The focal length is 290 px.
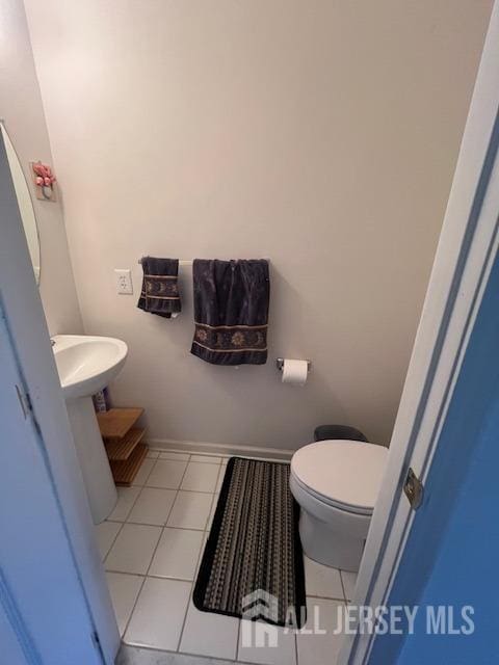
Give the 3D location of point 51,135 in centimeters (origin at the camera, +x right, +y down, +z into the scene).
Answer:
(-88, -87, 127)

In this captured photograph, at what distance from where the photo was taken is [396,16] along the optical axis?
1.01m

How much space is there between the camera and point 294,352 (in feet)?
4.91

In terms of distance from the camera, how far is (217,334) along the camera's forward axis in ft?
4.58

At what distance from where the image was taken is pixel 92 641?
0.78 meters

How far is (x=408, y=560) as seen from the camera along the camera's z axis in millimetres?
491

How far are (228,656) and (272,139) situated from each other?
1891 millimetres

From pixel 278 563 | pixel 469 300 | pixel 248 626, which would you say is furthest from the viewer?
pixel 278 563

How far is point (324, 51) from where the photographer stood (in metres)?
1.08

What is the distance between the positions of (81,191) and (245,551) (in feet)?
5.84

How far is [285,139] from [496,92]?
1027mm

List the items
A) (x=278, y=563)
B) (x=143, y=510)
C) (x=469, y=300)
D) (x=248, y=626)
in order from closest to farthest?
(x=469, y=300) → (x=248, y=626) → (x=278, y=563) → (x=143, y=510)

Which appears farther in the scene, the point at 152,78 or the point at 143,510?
the point at 143,510

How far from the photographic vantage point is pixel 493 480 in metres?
0.40

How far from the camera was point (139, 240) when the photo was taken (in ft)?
4.55

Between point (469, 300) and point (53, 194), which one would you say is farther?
point (53, 194)

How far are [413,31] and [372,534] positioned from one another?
1.59 m

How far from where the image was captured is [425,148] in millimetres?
1129

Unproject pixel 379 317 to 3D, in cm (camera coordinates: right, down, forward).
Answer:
(63, -7, 138)

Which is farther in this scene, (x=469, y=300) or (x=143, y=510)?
(x=143, y=510)

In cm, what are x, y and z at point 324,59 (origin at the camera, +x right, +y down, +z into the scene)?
(29, -104, 109)

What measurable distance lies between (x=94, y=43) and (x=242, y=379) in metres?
1.60

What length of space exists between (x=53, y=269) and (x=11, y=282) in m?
1.02
